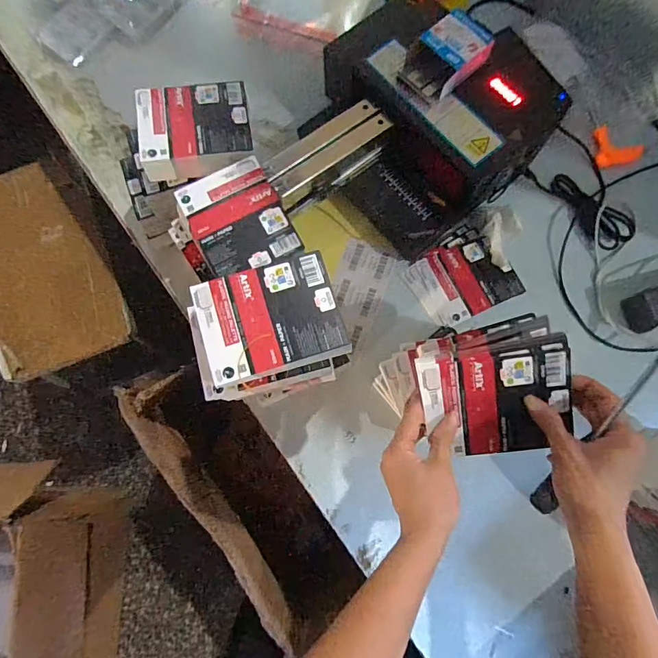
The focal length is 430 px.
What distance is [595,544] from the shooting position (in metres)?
0.312

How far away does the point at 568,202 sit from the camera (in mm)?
635

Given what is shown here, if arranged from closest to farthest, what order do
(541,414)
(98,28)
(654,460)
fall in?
1. (541,414)
2. (654,460)
3. (98,28)

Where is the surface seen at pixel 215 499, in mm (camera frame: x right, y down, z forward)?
(-193, 289, 726)

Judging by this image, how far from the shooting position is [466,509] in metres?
0.558

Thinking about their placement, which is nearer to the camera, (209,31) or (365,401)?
(365,401)

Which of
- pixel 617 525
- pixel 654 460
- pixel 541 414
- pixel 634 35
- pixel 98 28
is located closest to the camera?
pixel 617 525

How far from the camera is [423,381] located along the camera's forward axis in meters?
0.392

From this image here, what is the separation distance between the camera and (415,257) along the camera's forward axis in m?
0.626

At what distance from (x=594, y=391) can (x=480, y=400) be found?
0.094m

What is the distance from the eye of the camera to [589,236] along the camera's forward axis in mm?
622

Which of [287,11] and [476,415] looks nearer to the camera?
[476,415]

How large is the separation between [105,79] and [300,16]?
34.7 centimetres

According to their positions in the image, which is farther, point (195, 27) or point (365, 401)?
point (195, 27)

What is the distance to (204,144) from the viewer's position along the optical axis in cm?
49.7

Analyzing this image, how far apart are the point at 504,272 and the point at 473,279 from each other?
49 millimetres

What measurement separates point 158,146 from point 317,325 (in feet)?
0.958

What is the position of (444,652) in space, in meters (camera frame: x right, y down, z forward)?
(0.139, 0.390, 0.515)

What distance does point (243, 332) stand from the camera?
39.6 centimetres

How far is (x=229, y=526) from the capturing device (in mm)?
697

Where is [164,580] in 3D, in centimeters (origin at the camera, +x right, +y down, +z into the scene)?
(-42.6, 64.9, 110.4)

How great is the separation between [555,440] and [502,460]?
22.8 centimetres

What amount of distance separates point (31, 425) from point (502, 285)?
1.281 metres
